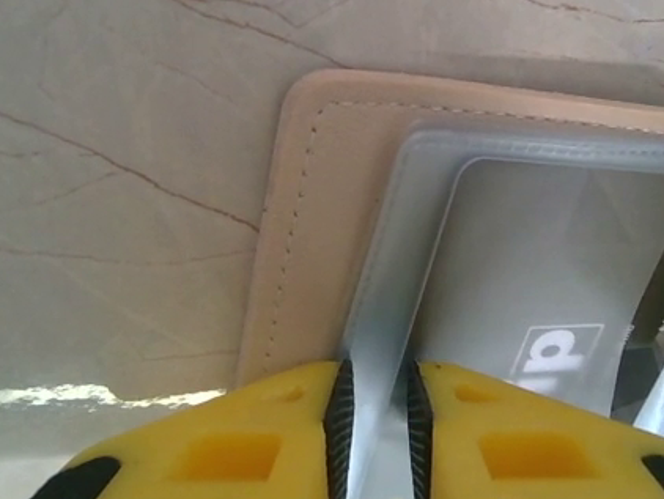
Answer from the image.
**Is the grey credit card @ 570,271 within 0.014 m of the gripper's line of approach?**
no

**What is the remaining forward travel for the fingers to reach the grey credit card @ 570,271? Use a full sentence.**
The axial distance from the jaws to the grey credit card @ 570,271 is 0.8 cm.

